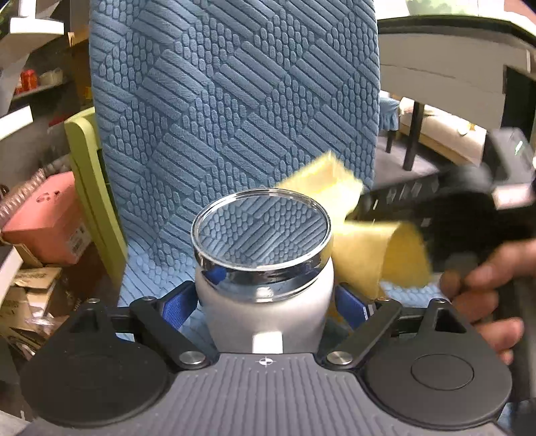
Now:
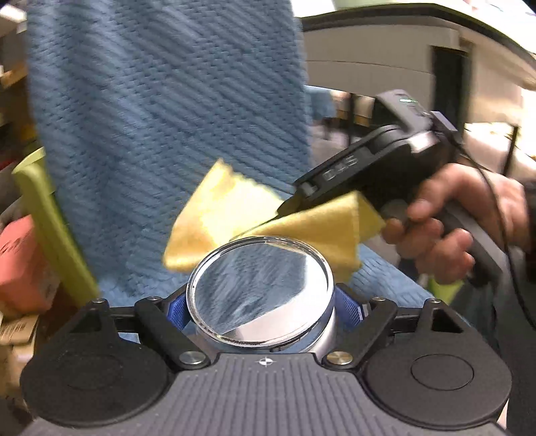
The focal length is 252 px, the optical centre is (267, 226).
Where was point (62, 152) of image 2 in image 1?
[112, 106]
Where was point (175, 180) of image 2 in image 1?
[229, 154]
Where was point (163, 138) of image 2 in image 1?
[223, 108]
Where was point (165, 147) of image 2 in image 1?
[223, 117]
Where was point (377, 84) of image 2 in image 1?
[447, 97]
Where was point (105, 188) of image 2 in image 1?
[153, 149]
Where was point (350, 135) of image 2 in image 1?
[410, 151]
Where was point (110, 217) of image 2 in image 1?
[153, 181]
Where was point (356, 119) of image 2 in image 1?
[418, 136]
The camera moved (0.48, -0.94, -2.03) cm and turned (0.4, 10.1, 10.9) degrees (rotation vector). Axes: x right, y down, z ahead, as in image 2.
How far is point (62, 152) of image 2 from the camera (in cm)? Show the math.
Same point in image 1: (112, 106)
Lens distortion: too large to triangulate
Depth: about 18.8 cm
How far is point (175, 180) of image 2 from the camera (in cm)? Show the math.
Same point in image 1: (229, 154)
Lens distortion: too large to triangulate
Depth: about 26.5 cm
